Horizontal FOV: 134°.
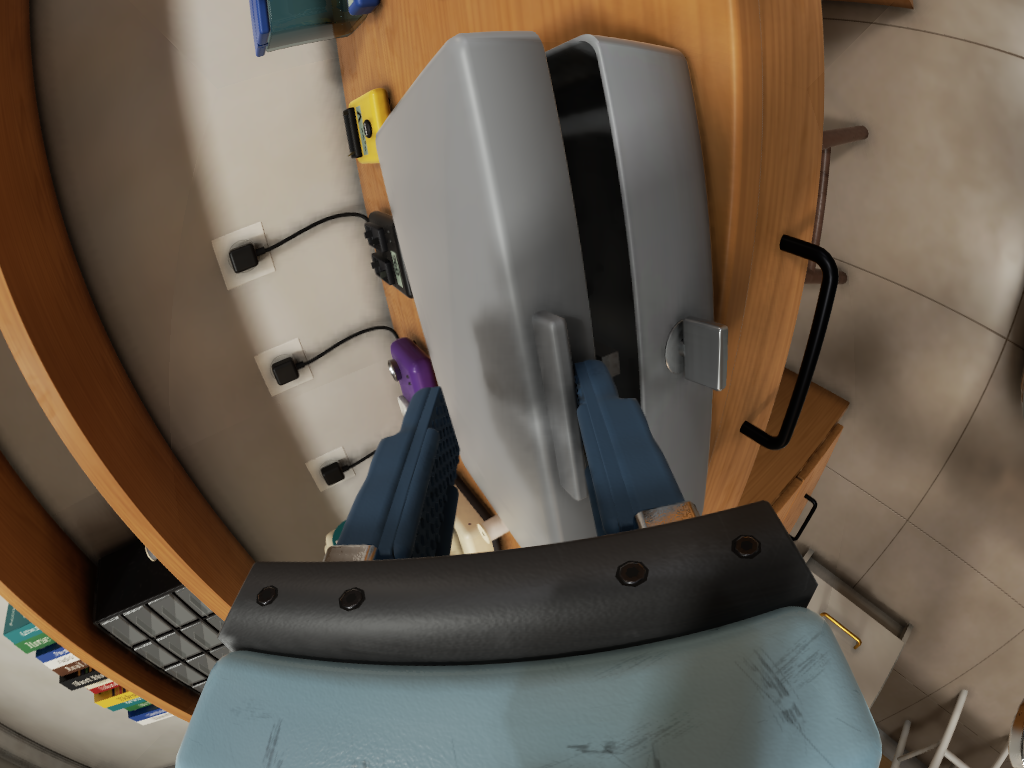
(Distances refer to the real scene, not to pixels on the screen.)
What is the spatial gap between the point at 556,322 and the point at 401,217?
150 mm

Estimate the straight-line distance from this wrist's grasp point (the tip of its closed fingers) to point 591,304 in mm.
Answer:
122

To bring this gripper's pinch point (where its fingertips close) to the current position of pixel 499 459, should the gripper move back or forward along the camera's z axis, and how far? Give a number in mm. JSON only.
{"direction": "forward", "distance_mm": 61}

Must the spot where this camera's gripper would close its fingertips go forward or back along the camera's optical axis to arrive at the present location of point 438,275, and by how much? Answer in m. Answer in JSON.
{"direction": "forward", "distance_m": 0.043}

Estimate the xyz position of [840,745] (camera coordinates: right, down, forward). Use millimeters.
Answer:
(35, 38, 25)

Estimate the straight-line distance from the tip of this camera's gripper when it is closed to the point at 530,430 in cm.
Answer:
1.0

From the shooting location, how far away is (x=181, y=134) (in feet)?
1.336

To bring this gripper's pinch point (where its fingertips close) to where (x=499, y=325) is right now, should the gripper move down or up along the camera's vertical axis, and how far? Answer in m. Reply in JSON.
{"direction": "up", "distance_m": 0.028}

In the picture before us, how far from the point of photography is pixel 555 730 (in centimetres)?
3.8

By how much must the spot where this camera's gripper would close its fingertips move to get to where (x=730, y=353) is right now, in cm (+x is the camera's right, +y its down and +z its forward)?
(10.9, -2.4, 4.6)

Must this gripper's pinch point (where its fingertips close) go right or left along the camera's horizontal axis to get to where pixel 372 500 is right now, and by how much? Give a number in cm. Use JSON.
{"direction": "left", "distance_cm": 3.4}

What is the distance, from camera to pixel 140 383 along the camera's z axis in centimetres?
51.4

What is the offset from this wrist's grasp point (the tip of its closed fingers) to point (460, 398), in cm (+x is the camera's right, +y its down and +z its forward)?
(-3.0, 0.0, 9.6)

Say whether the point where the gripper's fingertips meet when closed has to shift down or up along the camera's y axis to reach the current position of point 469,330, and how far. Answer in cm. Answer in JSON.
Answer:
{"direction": "up", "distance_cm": 3.1}

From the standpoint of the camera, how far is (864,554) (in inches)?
32.78

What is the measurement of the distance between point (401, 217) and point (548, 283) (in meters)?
0.138

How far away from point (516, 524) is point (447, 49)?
22.3 cm

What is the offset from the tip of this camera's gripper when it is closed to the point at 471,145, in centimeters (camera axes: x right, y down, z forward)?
(-1.2, -7.6, -4.3)

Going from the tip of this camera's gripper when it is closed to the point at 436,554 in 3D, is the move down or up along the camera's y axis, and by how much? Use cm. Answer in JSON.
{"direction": "down", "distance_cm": 3.7}

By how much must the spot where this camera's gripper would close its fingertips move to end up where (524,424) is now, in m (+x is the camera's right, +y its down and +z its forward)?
(0.004, 0.006, 0.004)
